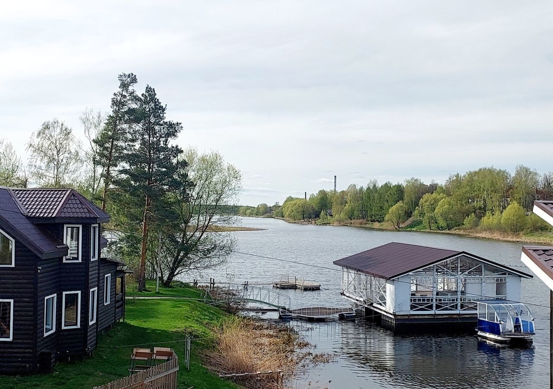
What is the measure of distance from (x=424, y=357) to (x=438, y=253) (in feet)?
29.1

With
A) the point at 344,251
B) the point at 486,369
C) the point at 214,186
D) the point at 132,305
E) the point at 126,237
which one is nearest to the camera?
the point at 486,369

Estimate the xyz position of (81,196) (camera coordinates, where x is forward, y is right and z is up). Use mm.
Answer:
(19578, -7010, -85)

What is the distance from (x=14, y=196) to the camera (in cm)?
1903

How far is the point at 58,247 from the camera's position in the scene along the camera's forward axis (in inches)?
708

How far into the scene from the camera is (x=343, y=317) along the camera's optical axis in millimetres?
35406

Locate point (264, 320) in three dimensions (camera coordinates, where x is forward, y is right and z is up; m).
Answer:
(34.50, -0.75, -7.95)

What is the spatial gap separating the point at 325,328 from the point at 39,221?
1953 centimetres

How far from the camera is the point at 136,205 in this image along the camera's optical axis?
119ft

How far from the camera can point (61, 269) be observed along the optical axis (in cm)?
1869

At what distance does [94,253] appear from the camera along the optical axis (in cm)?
2006

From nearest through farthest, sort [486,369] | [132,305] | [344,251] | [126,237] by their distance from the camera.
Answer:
[486,369], [132,305], [126,237], [344,251]

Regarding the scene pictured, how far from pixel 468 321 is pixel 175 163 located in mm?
21801

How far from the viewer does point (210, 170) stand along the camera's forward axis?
4328cm

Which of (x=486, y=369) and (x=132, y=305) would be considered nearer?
(x=486, y=369)

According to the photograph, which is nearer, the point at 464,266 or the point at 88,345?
the point at 88,345

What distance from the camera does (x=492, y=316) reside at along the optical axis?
3011cm

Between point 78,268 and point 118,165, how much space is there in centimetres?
1815

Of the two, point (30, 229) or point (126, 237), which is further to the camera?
point (126, 237)

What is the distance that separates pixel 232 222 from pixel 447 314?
18.3 m

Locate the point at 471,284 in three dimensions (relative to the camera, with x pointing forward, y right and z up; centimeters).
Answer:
(3359, 1206, -553)

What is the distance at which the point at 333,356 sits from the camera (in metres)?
26.5

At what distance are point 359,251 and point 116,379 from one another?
5736 centimetres
